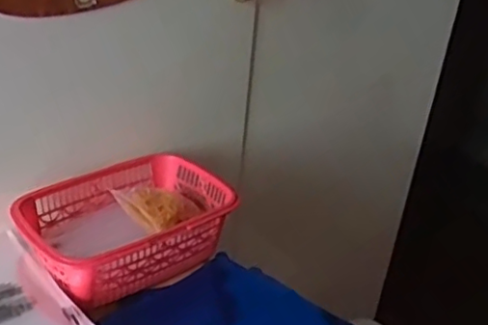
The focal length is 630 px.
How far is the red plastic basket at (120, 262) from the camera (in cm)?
67.7
